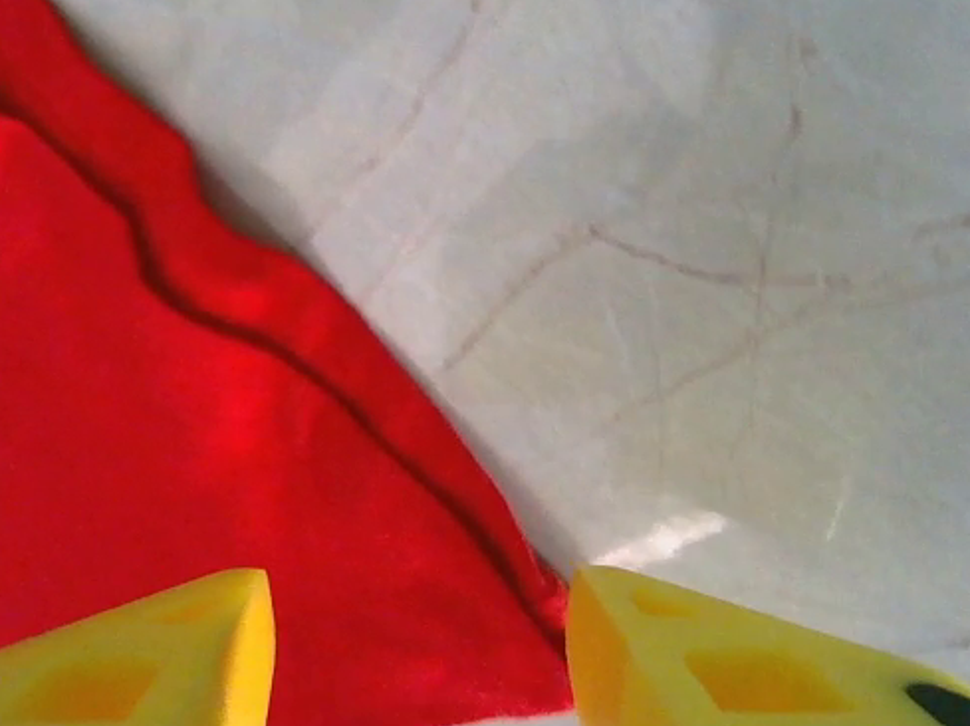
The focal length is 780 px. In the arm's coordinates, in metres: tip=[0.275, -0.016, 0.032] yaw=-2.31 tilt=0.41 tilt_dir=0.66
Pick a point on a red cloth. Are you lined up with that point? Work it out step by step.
Red cloth: pixel (68, 399)
Spot straight below the gripper: (479, 501)
Error right in the picture ≈ -0.078 m
Error up in the picture ≈ 0.001 m
Picture right, in the arm's axes = (cos(yaw), sin(yaw)) = (cos(-2.31), sin(-2.31)) = (-0.674, -0.739)
Picture up, in the arm's axes = (-sin(yaw), cos(yaw)) = (0.739, -0.674)
Move = error right × picture right + error up × picture up = -0.078 × (-0.674, -0.739) + 0.001 × (0.739, -0.674) = (0.053, 0.057) m
New position = tip + move = (0.275, -0.016) + (0.053, 0.057) = (0.328, 0.041) m
Distance to move = √(0.053² + 0.057²) = 0.078 m
Lined up (within 0.02 m)? 0.078 ≥ 0.02, so no
